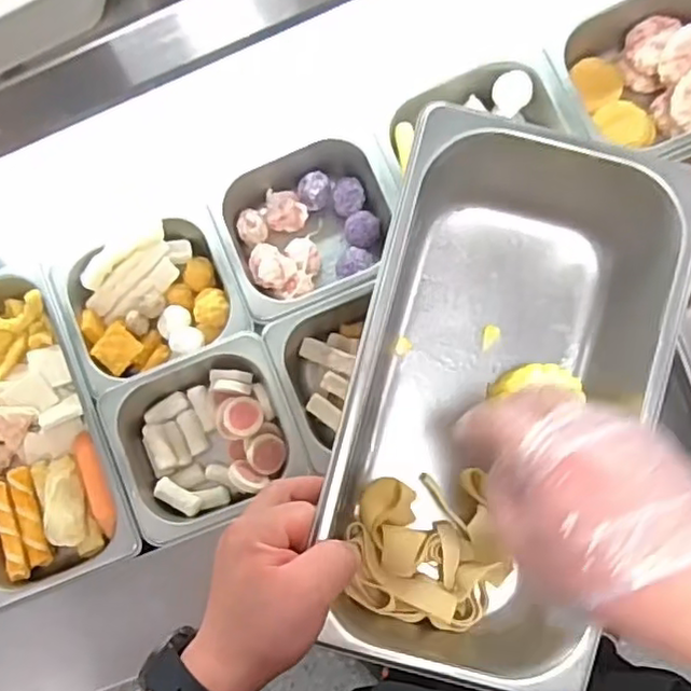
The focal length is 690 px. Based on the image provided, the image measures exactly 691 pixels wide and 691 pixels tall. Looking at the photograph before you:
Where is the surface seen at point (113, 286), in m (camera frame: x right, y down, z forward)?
(-0.243, -0.054, 0.711)

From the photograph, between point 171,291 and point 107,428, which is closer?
point 107,428

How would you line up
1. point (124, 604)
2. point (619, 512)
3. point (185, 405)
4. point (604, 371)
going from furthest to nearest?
1. point (185, 405)
2. point (124, 604)
3. point (604, 371)
4. point (619, 512)

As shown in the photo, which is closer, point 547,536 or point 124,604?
point 547,536

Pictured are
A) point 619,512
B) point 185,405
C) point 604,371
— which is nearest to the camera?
point 619,512

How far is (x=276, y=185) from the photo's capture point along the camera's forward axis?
75.9 centimetres

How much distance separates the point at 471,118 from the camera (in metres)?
0.444

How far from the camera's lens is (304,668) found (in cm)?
130.5

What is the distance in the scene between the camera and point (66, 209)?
0.910 m

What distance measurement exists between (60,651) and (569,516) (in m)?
0.510

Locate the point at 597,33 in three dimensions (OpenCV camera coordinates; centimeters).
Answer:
(24.7, -30.0, 81.1)

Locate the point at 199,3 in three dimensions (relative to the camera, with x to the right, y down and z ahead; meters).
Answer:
(-0.170, -0.362, 0.834)

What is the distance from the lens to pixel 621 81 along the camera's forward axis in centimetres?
79.9

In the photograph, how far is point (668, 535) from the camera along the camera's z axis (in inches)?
11.70

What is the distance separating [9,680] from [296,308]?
18.10 inches

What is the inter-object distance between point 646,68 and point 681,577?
2.055 ft

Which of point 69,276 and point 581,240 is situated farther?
point 69,276

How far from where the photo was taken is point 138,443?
26.26 inches

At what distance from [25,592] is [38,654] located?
0.202 feet

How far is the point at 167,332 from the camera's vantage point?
69.0 cm

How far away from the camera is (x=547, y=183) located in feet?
1.645

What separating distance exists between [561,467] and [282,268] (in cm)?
44.9

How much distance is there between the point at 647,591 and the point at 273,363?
1.416ft
